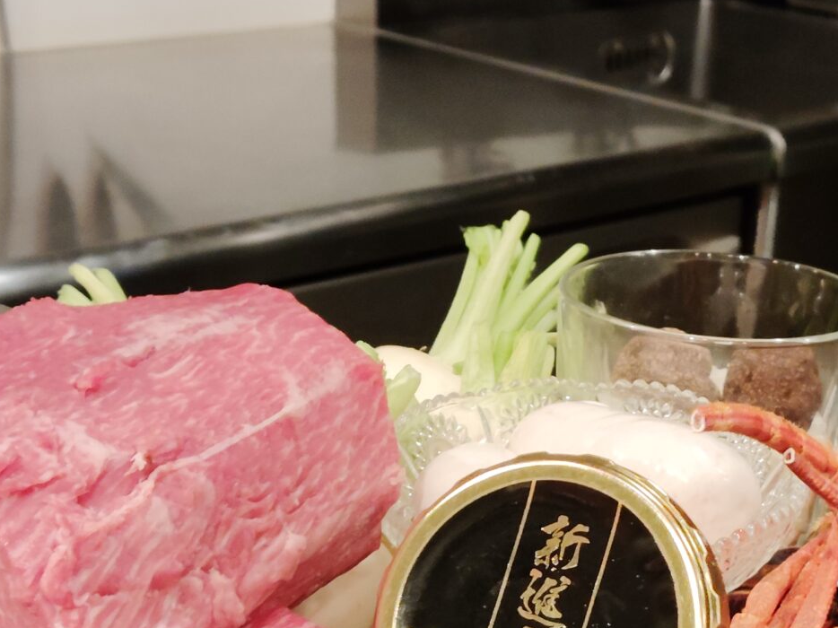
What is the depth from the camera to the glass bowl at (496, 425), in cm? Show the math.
Edge pixels: (401, 448), (810, 500)
Real size across the view ≈ 14.5 cm
Size in pixels = √((810 − 401)² + (500 − 448)²) = 412 px
Focal length ≈ 1860 px
Distance = focal length × real size ÷ size in pixels = 1860 × 14.5 ÷ 412 = 65.5 cm
